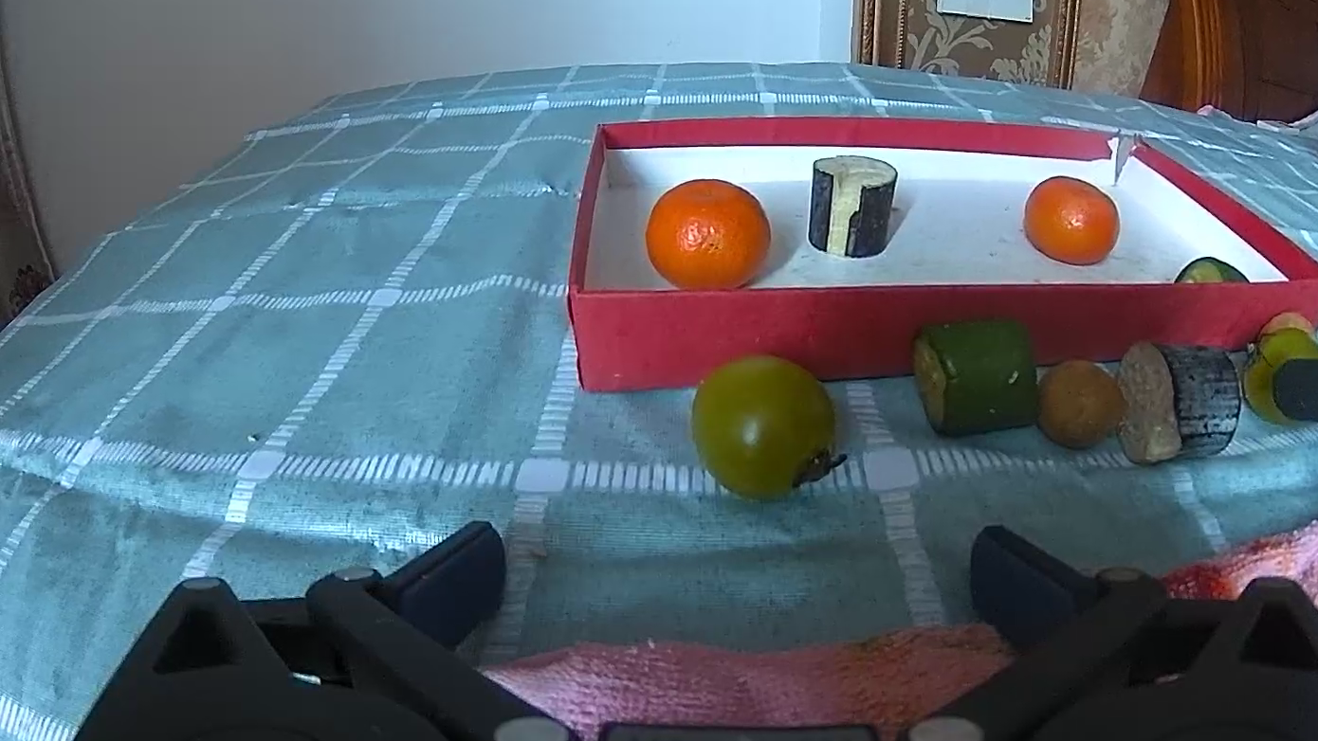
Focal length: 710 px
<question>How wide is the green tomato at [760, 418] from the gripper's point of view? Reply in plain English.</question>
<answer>It measures about 33 mm.</answer>
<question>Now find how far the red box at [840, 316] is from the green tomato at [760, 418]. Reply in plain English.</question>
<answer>Straight line: 52 mm.</answer>
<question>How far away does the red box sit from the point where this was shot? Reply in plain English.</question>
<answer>198 mm from the camera.</answer>
